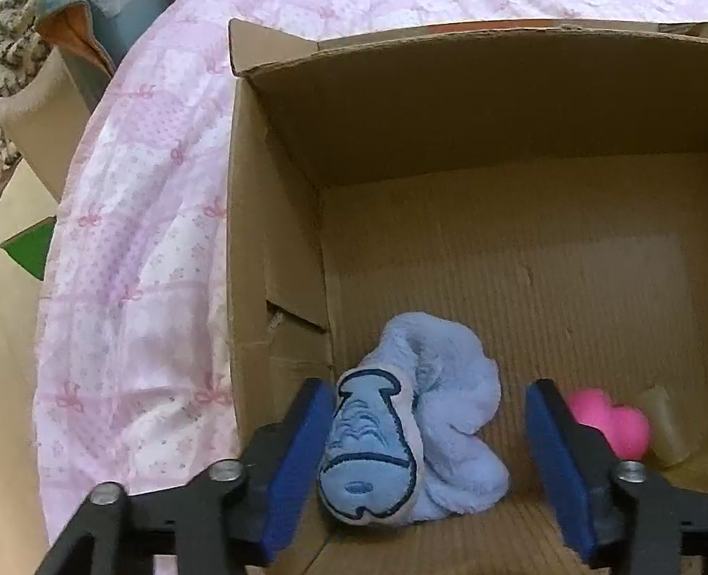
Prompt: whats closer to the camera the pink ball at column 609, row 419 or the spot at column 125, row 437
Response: pink ball at column 609, row 419

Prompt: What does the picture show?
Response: A gripper reaches over an open cardboard box holding a light blue plush item, a bright pink object and a pale translucent object.

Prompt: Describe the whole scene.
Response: An open cardboard box sits on a pink and white patterned cloth, with a soft light blue item and a shiny pink object inside. Two black gripper fingers with blue pads reach in from the bottom of the view, on either side of the blue item. Beyond the cloth on the left are a beige surface and a bit of something green.

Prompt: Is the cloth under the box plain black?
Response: No, it's pink and white, with a bow print.

